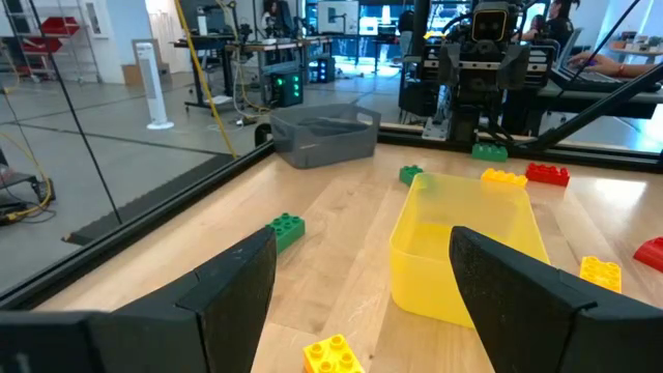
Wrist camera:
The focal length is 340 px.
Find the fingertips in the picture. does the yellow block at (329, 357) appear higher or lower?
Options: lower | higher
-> lower
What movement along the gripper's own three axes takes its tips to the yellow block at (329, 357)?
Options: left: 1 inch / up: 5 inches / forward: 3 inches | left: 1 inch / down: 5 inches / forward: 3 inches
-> left: 1 inch / down: 5 inches / forward: 3 inches
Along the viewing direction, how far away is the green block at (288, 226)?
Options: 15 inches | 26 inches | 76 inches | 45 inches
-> 15 inches
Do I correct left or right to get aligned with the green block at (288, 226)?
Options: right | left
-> left
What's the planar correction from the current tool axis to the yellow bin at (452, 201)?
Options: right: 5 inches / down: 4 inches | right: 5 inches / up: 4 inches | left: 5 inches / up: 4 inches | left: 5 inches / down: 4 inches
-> right: 5 inches / down: 4 inches
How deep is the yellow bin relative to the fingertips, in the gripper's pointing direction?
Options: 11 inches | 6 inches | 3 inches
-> 11 inches
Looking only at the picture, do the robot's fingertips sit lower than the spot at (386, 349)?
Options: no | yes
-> no
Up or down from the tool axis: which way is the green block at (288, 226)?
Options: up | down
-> down
